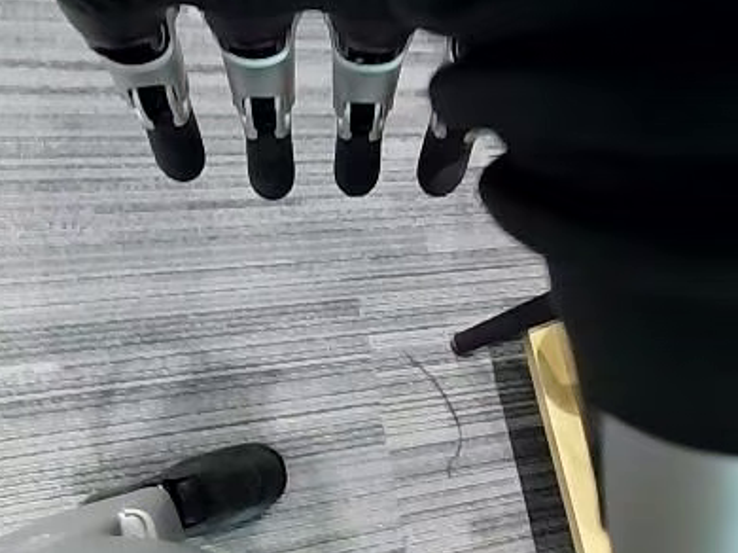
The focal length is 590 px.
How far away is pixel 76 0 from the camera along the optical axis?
0.09m

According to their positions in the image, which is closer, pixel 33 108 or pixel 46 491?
pixel 46 491

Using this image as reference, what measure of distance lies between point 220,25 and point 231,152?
0.54 metres

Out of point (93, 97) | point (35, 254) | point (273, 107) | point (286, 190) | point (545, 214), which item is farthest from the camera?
point (93, 97)

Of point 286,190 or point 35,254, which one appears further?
point 35,254

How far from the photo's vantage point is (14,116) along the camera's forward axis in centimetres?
57.9

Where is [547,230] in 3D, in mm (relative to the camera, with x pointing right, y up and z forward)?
(18, 5, 65)

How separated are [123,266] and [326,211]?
0.23 metres

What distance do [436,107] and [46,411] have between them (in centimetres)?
55.2

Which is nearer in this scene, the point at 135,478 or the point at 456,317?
the point at 135,478

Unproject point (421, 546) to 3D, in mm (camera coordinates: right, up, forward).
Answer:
(51, -269, 586)

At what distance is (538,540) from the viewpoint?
62.8 centimetres

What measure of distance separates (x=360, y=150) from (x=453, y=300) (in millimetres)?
503

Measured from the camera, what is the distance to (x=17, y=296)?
0.53 m

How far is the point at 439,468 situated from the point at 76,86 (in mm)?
553

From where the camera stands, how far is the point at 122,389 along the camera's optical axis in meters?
0.54

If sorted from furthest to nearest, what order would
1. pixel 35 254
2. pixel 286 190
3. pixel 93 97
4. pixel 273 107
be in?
pixel 93 97, pixel 35 254, pixel 286 190, pixel 273 107

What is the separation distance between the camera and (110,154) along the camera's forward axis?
600mm

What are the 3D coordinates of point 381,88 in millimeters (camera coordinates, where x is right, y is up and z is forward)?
(3, 51, 165)

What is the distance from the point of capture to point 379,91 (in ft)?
0.55

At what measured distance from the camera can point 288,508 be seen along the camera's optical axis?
1.820 feet

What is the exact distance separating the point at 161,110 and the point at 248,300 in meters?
0.46

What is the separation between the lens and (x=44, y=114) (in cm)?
59.0
